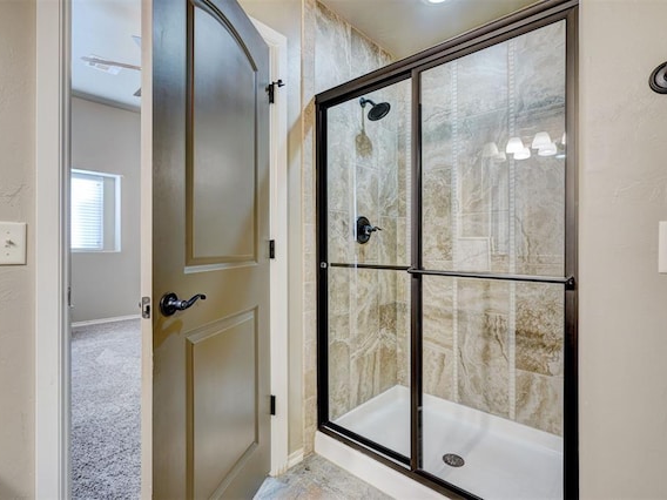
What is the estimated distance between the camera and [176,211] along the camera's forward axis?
3.62ft

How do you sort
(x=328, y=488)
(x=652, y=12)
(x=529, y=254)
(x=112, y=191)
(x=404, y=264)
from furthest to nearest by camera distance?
(x=112, y=191)
(x=404, y=264)
(x=529, y=254)
(x=328, y=488)
(x=652, y=12)

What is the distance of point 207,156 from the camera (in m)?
1.25

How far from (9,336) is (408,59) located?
171 cm

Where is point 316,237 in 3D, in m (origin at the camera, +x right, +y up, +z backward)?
(-0.09, 0.07, -1.92)

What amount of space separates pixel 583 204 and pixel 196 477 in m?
1.47

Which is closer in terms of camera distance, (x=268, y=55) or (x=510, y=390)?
(x=268, y=55)

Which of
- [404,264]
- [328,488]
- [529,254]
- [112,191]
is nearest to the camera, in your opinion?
[328,488]

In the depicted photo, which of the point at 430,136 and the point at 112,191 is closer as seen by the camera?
the point at 430,136

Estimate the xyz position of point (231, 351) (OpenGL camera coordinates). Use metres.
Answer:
(-0.40, -0.40, -1.41)

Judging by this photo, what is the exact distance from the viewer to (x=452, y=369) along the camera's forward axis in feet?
7.55

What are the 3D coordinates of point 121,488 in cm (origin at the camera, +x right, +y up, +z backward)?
(-98, -110, -165)

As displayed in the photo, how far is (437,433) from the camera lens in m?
2.03

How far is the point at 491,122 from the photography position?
2.09 m

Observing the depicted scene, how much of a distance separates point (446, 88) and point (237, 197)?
1.53 metres

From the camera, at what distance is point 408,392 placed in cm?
234

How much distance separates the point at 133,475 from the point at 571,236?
85.2 inches

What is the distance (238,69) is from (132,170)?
4158 mm

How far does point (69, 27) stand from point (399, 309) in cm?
216

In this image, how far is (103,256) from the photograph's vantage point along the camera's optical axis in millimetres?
4753

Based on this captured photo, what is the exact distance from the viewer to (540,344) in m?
1.96

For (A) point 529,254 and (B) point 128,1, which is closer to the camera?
(A) point 529,254

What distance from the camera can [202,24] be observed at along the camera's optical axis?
1219 millimetres
